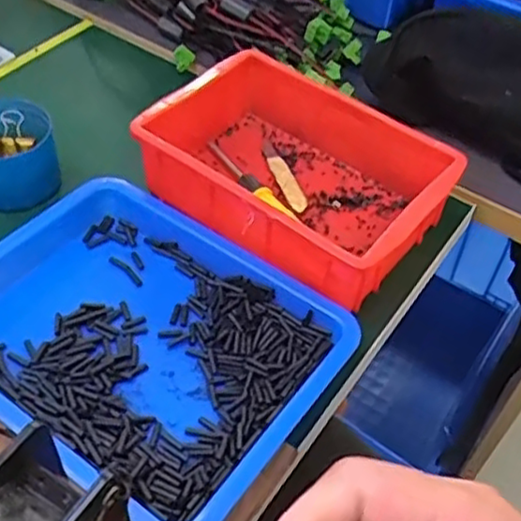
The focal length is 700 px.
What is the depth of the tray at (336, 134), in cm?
49.1
